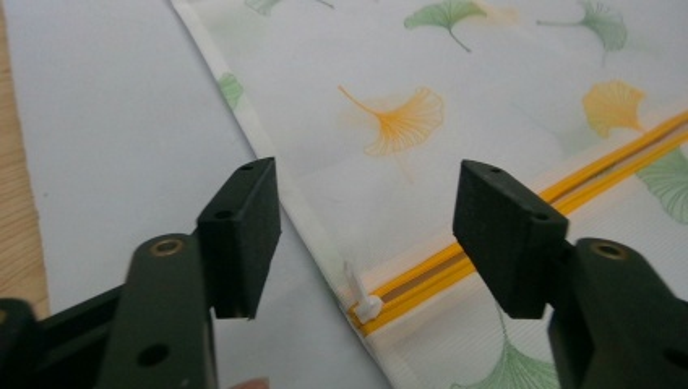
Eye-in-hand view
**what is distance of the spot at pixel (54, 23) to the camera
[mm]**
224 millimeters

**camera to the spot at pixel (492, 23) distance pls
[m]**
0.240 meters

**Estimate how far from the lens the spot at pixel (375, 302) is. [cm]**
13.3 centimeters

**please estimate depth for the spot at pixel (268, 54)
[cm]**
21.6 centimeters

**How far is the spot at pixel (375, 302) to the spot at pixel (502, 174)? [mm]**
67 millimeters

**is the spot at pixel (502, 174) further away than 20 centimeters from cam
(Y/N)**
N

